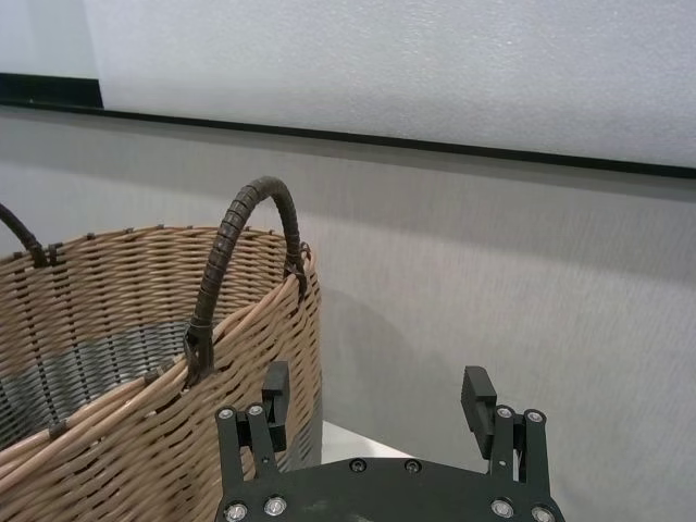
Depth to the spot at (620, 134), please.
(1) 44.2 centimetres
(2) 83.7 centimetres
1
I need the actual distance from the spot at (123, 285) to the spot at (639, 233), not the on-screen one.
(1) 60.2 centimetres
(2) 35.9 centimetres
1
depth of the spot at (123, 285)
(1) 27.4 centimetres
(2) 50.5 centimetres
2
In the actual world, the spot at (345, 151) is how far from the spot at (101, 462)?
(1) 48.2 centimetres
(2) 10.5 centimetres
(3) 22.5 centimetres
1
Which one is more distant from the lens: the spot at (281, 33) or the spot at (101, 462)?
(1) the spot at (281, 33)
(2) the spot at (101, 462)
1
